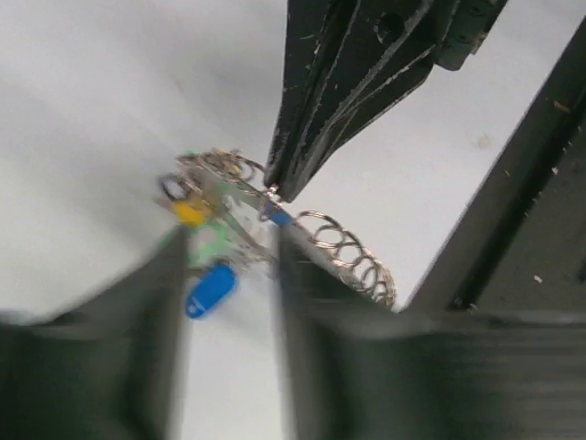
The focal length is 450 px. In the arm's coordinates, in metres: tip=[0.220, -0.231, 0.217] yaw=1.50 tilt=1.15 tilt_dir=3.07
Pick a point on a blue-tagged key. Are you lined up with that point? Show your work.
Blue-tagged key: pixel (217, 282)
Spot straight below the gripper: (232, 274)
Gap right in the image ≈ -0.011 m
Gap up in the image ≈ -0.006 m
Image right, in the arm's axes = (cos(yaw), sin(yaw)) = (cos(1.50), sin(1.50)) = (0.071, 0.997)
Image up, in the arm's axes = (-sin(yaw), cos(yaw)) = (-0.997, 0.071)
Move = gap right × image right + gap up × image up = -0.011 × (0.071, 0.997) + (-0.006) × (-0.997, 0.071) = (0.005, -0.011) m
Goal = tip + move = (0.220, -0.231) + (0.005, -0.011) = (0.225, -0.242) m
Distance to move = √(0.005² + (-0.011)²) = 0.012 m
Lined up (within 0.02 m)? 0.012 < 0.02, so yes
